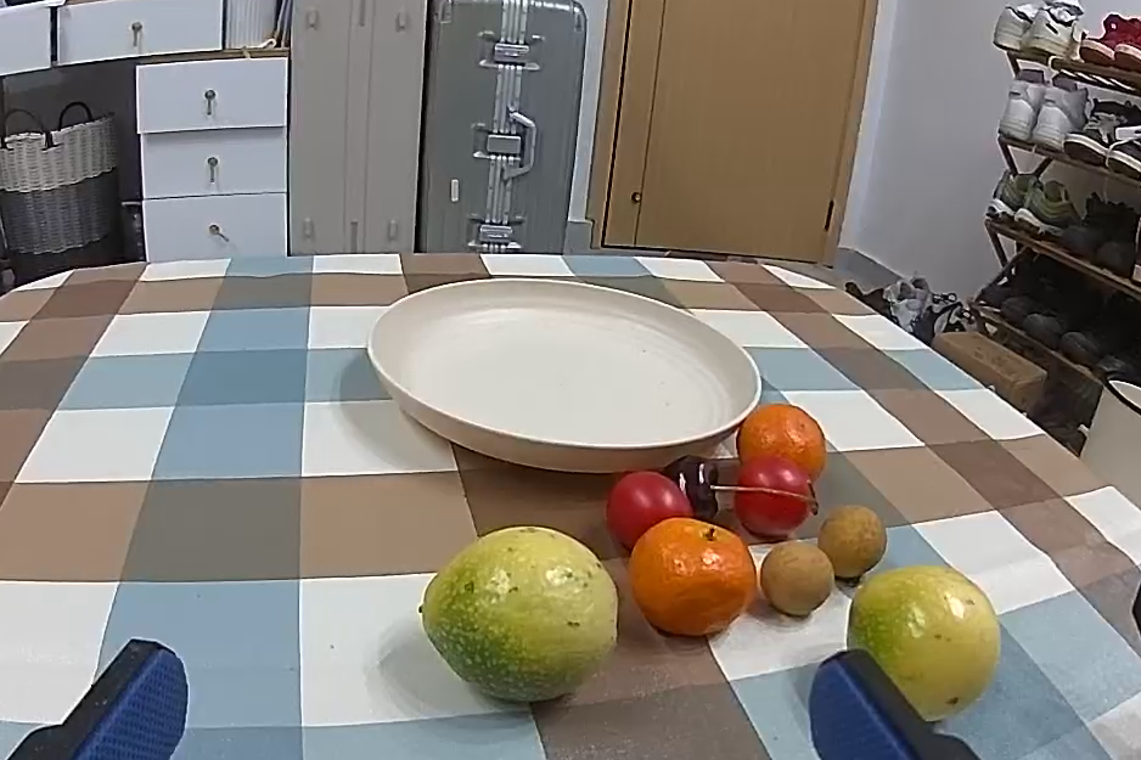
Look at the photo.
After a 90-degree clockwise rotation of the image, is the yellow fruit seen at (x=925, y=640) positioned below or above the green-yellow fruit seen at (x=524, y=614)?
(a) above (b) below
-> b
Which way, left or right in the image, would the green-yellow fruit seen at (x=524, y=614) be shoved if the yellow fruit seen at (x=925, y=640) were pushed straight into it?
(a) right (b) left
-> b
